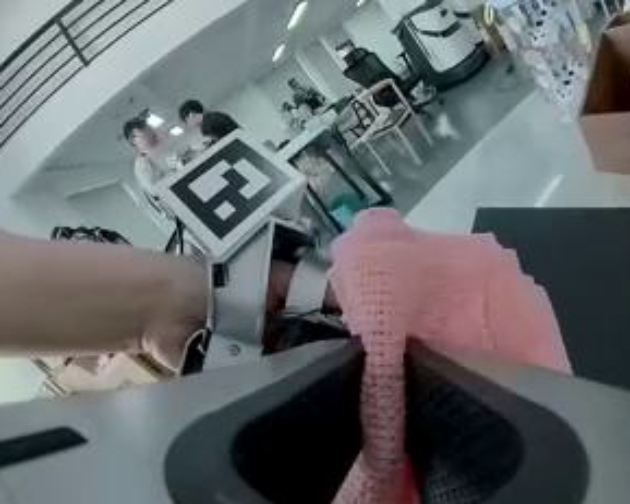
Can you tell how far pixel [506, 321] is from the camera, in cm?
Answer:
11.0 cm
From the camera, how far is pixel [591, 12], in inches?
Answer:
76.3 in
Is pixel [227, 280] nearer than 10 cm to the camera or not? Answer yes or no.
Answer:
no
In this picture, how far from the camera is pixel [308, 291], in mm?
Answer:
173 mm
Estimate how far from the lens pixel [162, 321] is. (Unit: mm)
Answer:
184 mm
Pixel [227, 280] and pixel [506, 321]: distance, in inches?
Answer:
4.9 in
